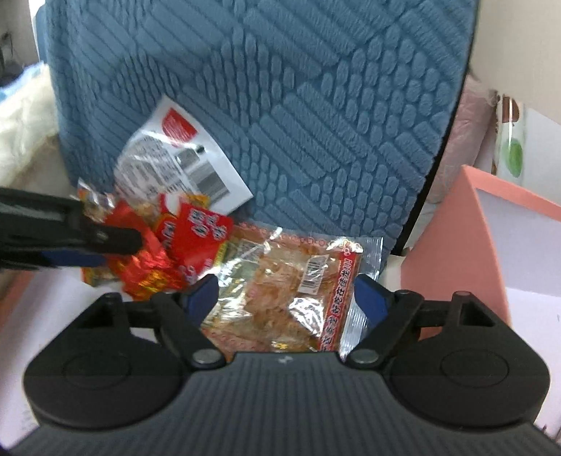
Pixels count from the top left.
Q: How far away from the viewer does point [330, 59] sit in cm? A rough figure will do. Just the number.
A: 13
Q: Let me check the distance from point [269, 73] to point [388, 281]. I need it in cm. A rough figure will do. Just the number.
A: 20
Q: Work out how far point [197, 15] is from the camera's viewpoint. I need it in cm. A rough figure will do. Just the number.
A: 13
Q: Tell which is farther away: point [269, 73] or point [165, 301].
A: point [269, 73]
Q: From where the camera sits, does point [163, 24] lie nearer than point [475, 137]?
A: Yes
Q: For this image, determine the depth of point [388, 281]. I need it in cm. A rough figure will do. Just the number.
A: 23
